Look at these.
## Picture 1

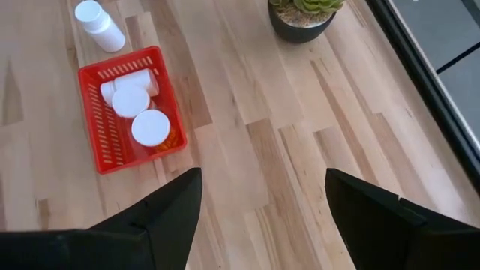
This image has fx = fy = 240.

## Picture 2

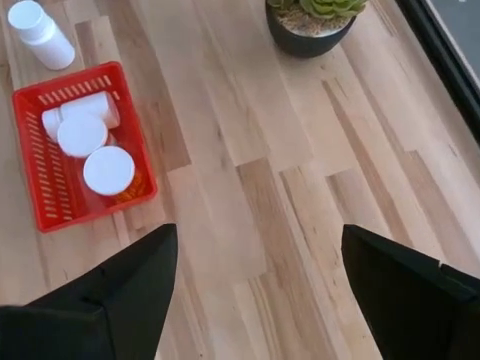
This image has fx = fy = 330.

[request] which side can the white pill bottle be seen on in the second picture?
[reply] left
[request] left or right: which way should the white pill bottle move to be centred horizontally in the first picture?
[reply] right
